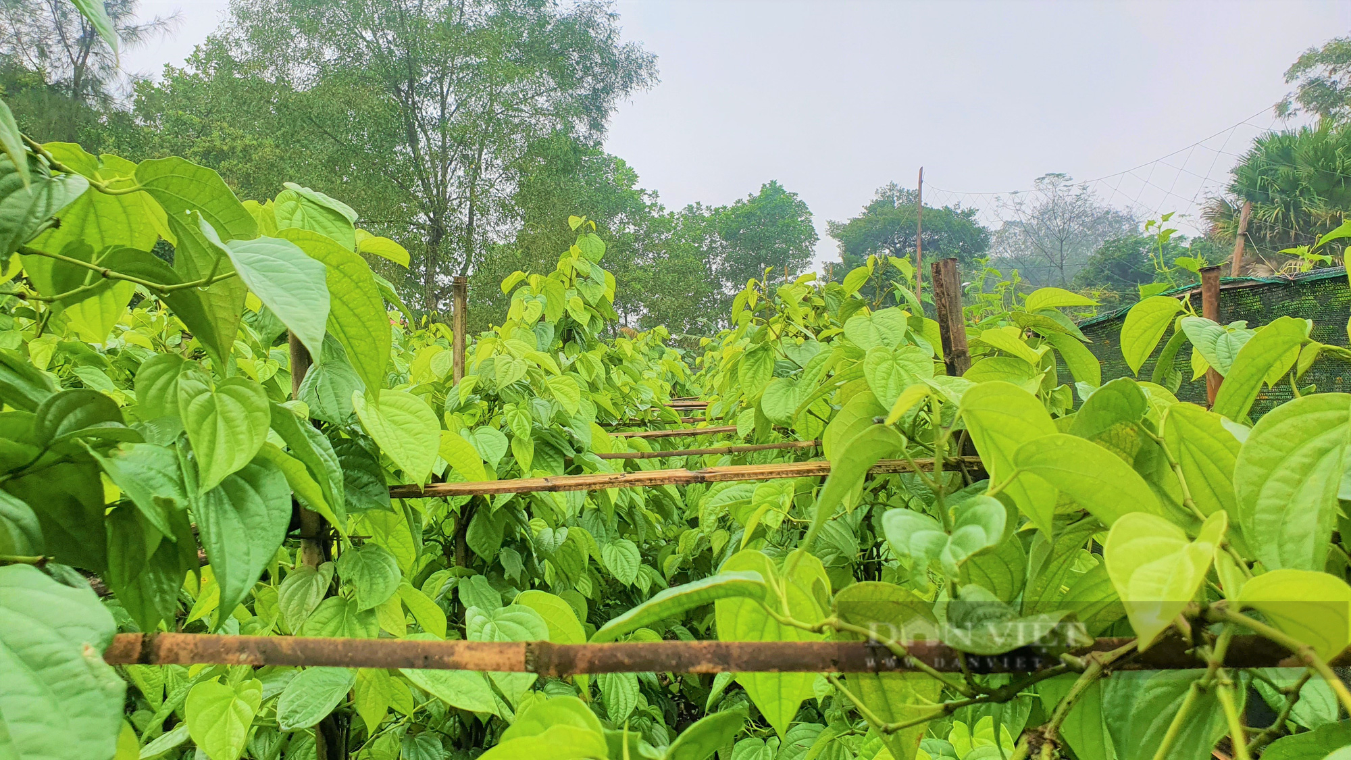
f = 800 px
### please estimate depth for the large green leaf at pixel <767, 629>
~67.1 cm

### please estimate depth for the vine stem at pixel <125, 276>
~73.4 cm

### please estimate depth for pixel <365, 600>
~105.1 cm

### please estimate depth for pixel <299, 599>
~105.2 cm

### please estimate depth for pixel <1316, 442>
~57.4 cm

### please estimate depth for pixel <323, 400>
~104.3 cm

